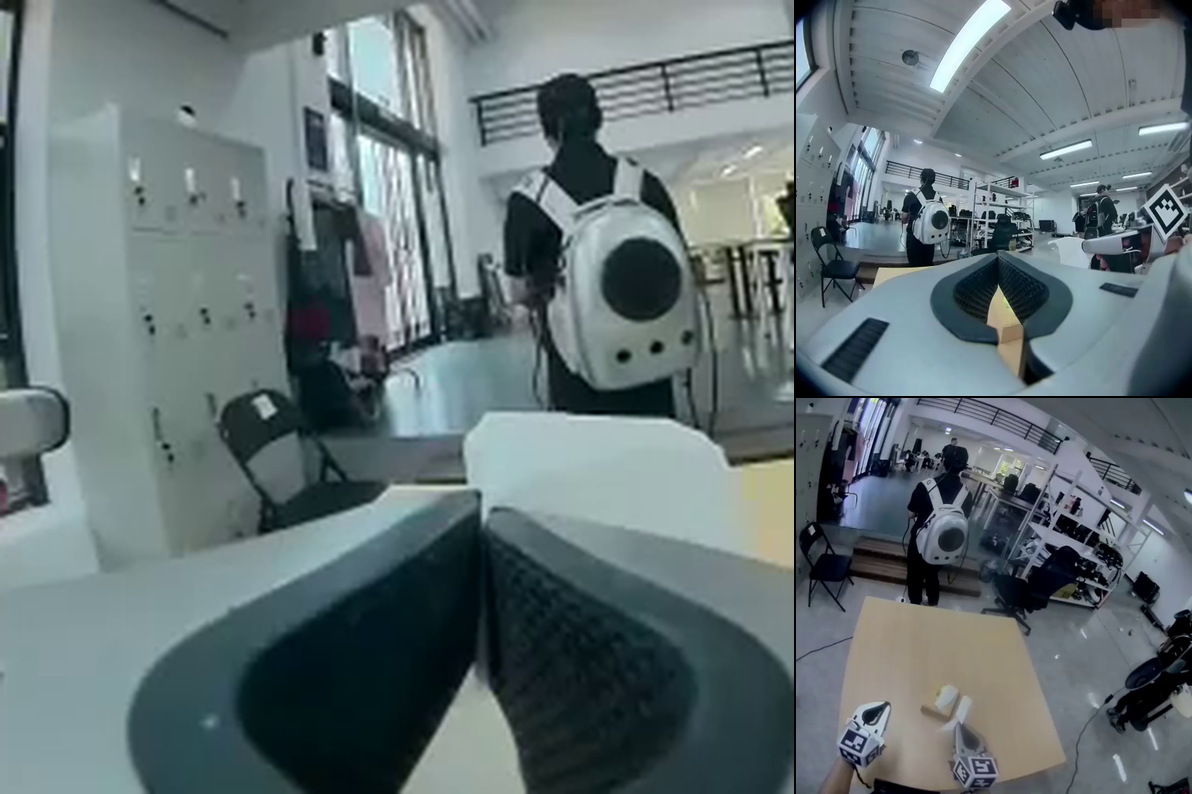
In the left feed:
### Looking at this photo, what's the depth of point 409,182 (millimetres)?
About 4441 millimetres

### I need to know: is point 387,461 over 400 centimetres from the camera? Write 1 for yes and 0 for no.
0

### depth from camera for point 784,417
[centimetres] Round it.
About 208 centimetres

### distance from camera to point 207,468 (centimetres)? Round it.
About 216 centimetres

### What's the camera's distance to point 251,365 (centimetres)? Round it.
About 240 centimetres

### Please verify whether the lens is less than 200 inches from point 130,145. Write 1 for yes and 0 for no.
1

